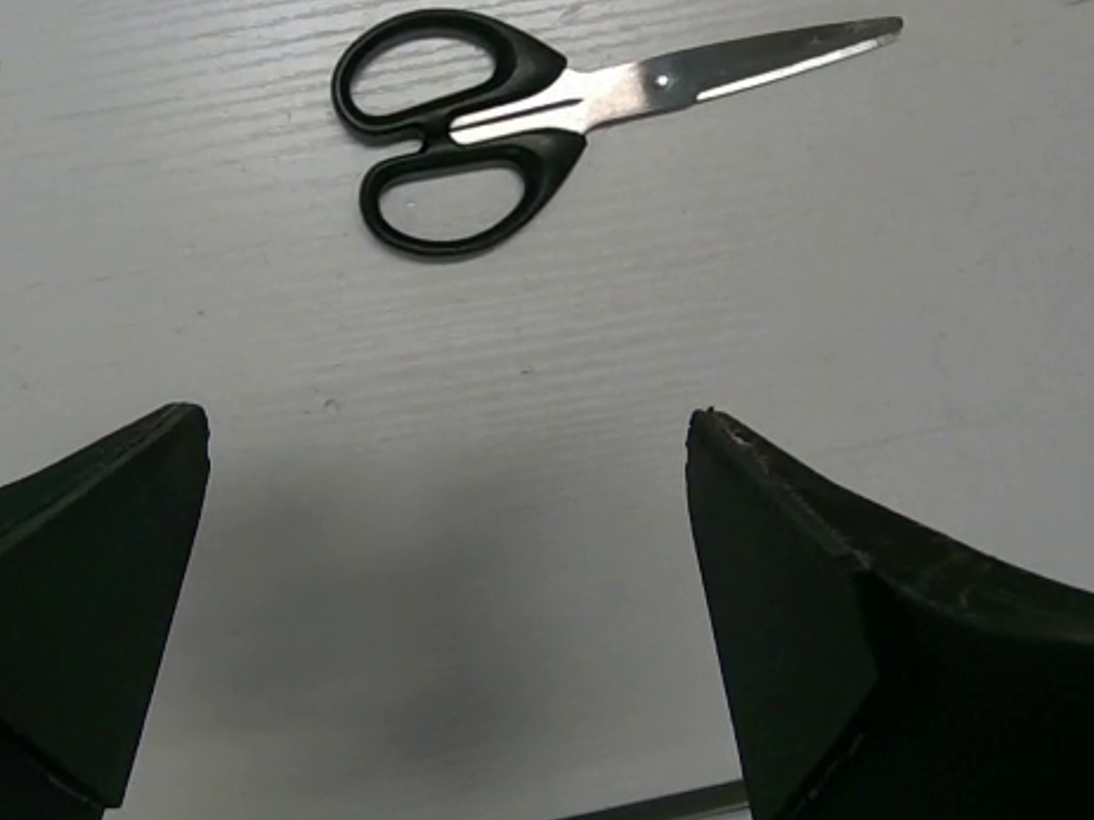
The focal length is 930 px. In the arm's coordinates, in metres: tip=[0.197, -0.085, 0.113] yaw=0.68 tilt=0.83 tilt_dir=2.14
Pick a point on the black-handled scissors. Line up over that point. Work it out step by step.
Black-handled scissors: at (528, 119)
Spot straight below the gripper: (413, 362)
Gap right in the image ≈ 0.030 m
Gap up in the image ≈ 0.066 m
Image right, in the arm's axes = (cos(yaw), sin(yaw)) = (cos(0.68), sin(0.68)) = (0.778, 0.629)
Image up, in the arm's axes = (-sin(yaw), cos(yaw)) = (-0.629, 0.778)
Move = gap right × image right + gap up × image up = 0.030 × (0.778, 0.629) + 0.066 × (-0.629, 0.778) = (-0.018, 0.070) m
New position = tip + move = (0.197, -0.085) + (-0.018, 0.070) = (0.179, -0.015) m
Distance to move = √((-0.018)² + 0.070²) = 0.072 m
Already lined up (within 0.02 m)? 0.072 ≥ 0.02, so no
